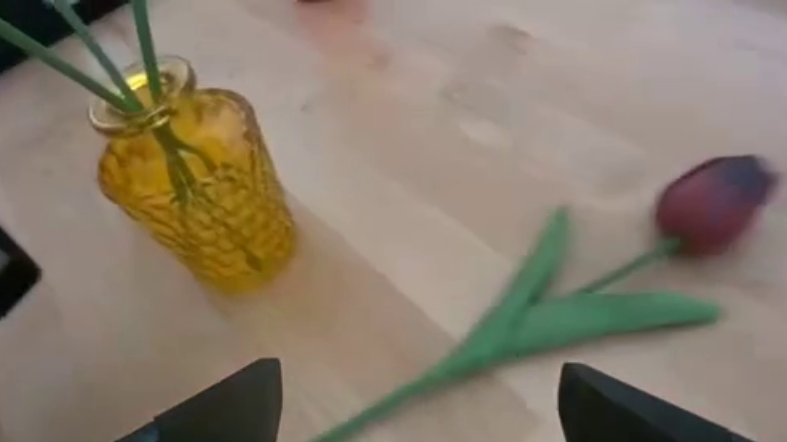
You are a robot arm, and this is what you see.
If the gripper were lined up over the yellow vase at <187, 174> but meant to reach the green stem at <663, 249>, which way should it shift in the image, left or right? right
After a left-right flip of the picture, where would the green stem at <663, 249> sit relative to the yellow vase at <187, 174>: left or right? left
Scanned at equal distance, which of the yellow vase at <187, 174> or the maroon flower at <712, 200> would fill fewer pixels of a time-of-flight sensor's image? the maroon flower
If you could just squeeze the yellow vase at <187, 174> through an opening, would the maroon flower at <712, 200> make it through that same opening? yes
